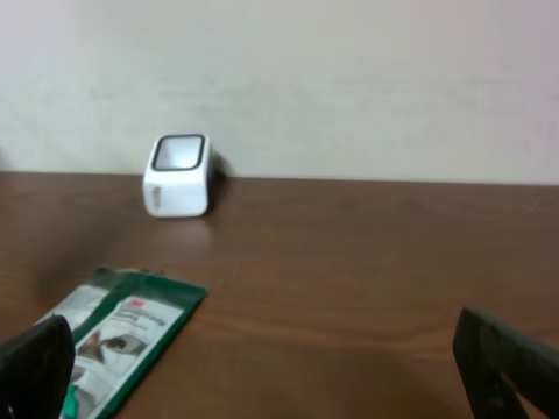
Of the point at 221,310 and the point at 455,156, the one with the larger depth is the point at 455,156.
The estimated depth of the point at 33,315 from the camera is 0.355 meters.
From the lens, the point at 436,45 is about 0.510 meters away.
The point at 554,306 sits 0.361 meters from the camera.
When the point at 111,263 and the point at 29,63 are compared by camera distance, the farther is the point at 29,63.
